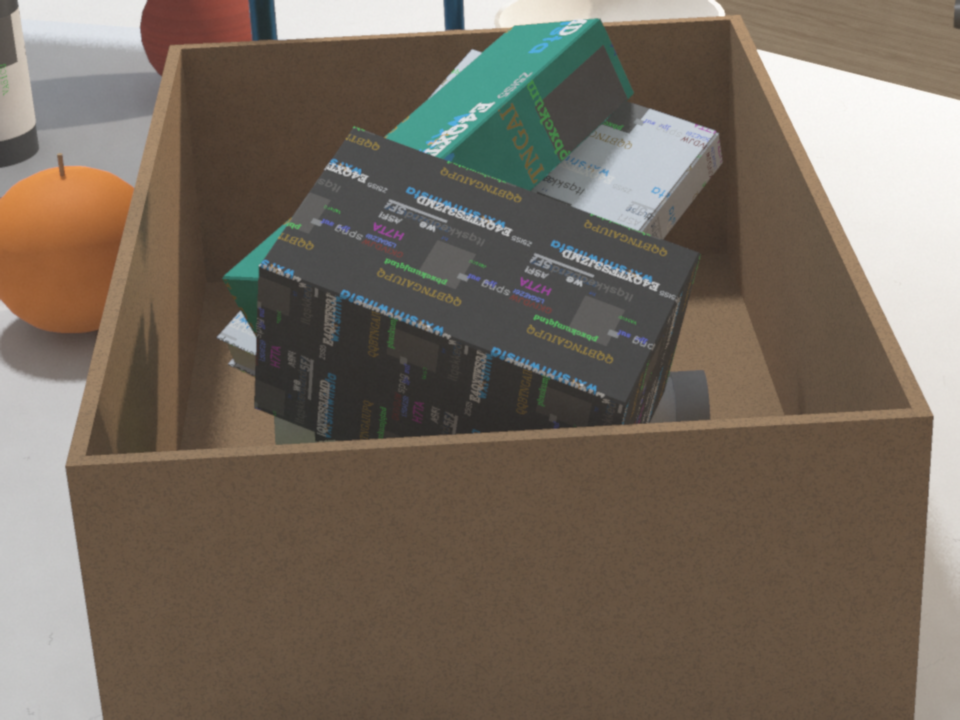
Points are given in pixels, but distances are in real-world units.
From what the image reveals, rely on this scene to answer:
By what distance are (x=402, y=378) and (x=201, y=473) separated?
0.247 ft

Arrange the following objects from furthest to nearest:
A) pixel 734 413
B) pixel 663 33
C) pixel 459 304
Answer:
pixel 663 33 > pixel 734 413 > pixel 459 304

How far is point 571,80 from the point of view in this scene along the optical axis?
840 mm

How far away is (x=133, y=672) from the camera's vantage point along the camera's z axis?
2.213 ft

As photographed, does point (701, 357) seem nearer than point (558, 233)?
No

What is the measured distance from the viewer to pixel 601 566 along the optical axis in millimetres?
664

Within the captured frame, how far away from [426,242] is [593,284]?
5.5cm

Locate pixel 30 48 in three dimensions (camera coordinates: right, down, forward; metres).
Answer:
(-0.273, -0.189, 1.309)

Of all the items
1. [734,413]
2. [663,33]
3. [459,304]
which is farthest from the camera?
[663,33]

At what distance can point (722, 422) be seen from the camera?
64.7 centimetres

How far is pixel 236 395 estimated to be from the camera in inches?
36.35

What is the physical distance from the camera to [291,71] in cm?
97.9

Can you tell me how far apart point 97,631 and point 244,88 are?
37.8 cm

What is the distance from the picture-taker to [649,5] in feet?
4.183

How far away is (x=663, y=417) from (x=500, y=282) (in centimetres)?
17.3

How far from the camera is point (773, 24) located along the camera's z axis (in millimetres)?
3253

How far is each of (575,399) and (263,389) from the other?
117 mm

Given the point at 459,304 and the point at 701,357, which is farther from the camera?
the point at 701,357

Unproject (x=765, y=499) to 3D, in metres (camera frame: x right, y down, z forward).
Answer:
(0.087, 0.043, 0.656)

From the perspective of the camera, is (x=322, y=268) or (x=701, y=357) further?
(x=701, y=357)

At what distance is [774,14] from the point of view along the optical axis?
10.809 feet

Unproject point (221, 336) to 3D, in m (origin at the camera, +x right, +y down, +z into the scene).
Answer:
(-0.098, -0.009, 0.818)

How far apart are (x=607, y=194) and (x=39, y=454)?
0.856 feet
